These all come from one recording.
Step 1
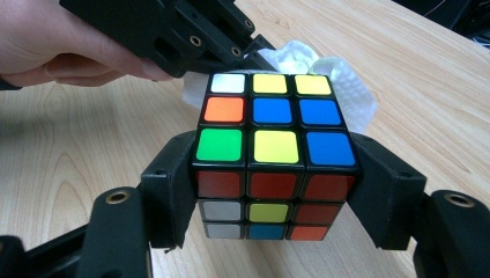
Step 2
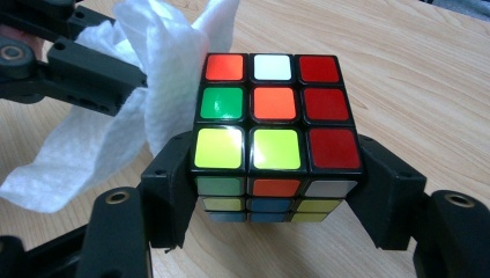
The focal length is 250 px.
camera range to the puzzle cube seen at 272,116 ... 7.7cm.
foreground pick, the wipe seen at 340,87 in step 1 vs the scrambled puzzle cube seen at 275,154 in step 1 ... The scrambled puzzle cube.
